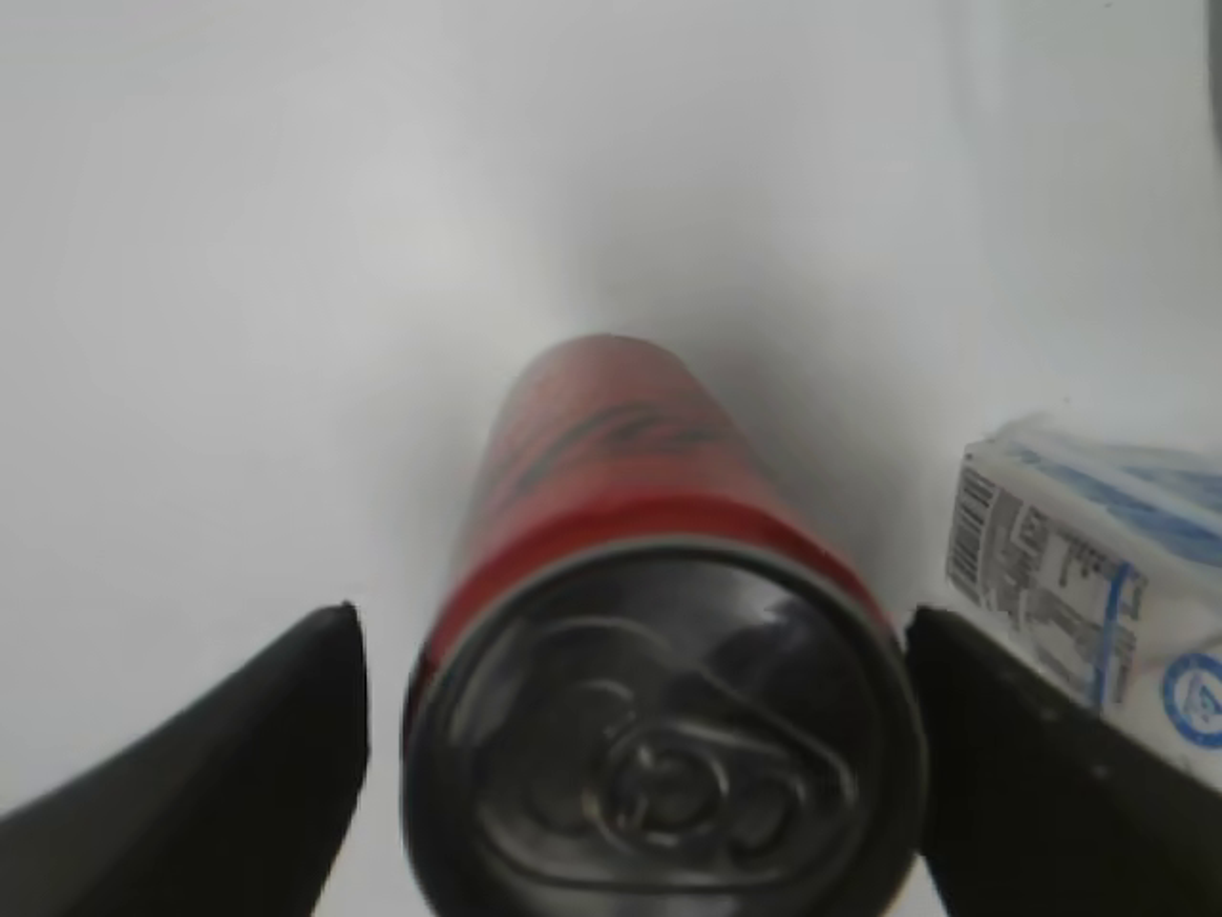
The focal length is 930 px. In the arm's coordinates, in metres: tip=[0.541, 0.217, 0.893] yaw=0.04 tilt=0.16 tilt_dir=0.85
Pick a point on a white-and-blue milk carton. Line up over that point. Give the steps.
White-and-blue milk carton: pixel (1100, 583)
Where the gripper would land: (634, 685)
Offset right in the image: about 0.093 m
Offset up in the image: about -0.008 m, after correcting for the viewing angle (in raw pixels, the point is above the landing spot)
Image right, in the arm's axes = (cos(yaw), sin(yaw)) = (cos(0.04), sin(0.04)) = (0.999, 0.040)
Image up, in the arm's axes = (-sin(yaw), cos(yaw)) = (-0.040, 0.999)
Move = offset right * image right + offset up * image up = 0.093 * (0.999, 0.040) + (-0.008) * (-0.040, 0.999) = (0.093, -0.004) m
Target = tip + move = (0.541, 0.217) + (0.093, -0.004) = (0.634, 0.213) m
Distance to move = sqrt(0.093^2 + (-0.004)^2) = 0.093 m
Lined up before moving (within 0.02 m)? 0.093 >= 0.02, so no
